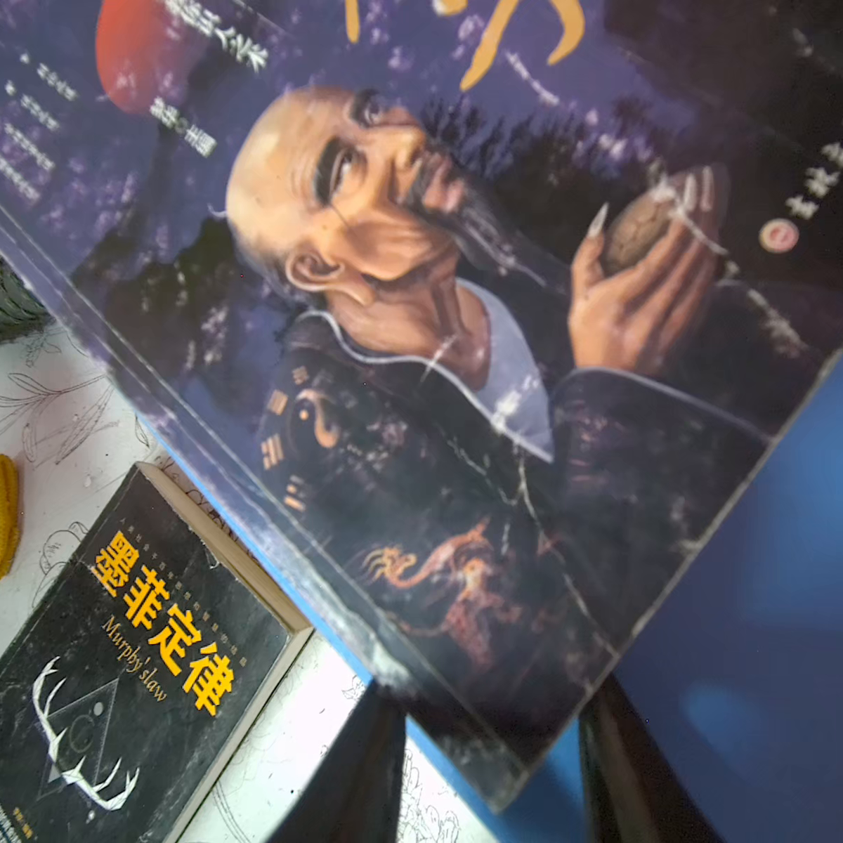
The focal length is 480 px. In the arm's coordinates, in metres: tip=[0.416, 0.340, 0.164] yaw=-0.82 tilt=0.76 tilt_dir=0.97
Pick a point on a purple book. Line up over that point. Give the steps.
Purple book: pixel (408, 329)
Where the gripper would land: (481, 681)
Gap right in the image ~ -0.006 m
Gap up in the image ~ 0.059 m
Image right, in the arm's axes = (cos(yaw), sin(yaw)) = (cos(-0.82), sin(-0.82)) = (0.682, -0.731)
Image up, in the arm's axes = (-sin(yaw), cos(yaw)) = (0.731, 0.682)
Move = gap right * image right + gap up * image up = -0.006 * (0.682, -0.731) + 0.059 * (0.731, 0.682) = (0.039, 0.045) m
New position = tip + move = (0.416, 0.340) + (0.039, 0.045) = (0.455, 0.385) m
Distance to move = sqrt(0.039**2 + 0.045**2) = 0.060 m
Already lined up (within 0.02 m)? 0.060 >= 0.02, so no
